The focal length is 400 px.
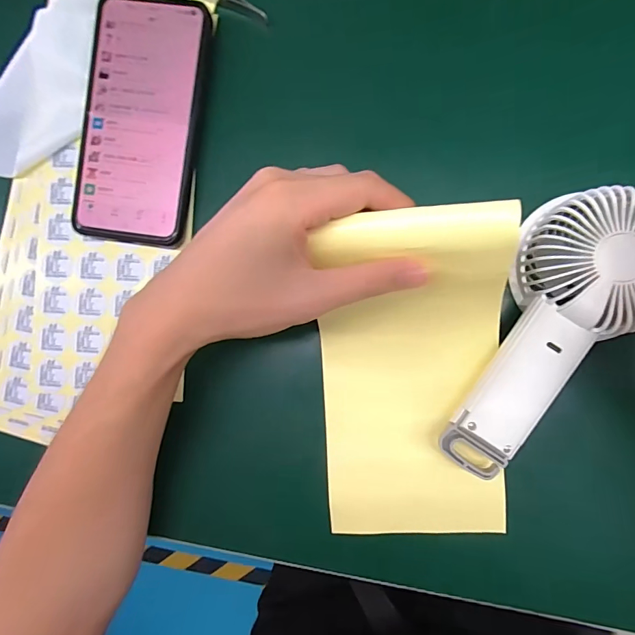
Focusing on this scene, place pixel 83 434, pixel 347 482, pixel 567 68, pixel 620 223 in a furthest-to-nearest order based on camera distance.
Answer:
pixel 567 68, pixel 347 482, pixel 83 434, pixel 620 223

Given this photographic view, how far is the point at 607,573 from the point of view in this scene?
0.778ft

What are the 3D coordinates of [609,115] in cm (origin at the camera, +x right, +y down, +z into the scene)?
(24.6, -16.9, 32.8)

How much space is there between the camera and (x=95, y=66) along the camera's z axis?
278mm

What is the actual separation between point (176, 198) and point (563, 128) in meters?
0.328

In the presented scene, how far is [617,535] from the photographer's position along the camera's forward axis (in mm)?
241

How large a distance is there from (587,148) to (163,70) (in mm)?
348

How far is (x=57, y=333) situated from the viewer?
0.290 metres

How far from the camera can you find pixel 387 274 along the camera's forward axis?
0.201 meters

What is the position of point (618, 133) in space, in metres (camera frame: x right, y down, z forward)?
(0.257, -0.156, 0.330)

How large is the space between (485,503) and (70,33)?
0.412 meters

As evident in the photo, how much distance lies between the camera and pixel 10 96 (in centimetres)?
30.1

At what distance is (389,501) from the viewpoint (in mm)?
259

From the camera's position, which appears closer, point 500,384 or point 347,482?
point 500,384

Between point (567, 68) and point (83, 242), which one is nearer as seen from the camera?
point (83, 242)

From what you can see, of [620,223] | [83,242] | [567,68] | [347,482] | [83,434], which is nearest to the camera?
[620,223]

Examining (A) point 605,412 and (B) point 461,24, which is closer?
(A) point 605,412

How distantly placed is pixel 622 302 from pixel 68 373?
347 millimetres

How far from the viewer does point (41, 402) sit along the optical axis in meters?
0.291

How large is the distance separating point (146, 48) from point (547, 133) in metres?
0.325

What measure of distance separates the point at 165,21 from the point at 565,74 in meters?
0.307

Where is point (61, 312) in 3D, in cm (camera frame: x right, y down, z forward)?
(-18.0, -0.3, 29.2)

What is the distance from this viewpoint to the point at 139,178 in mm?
275
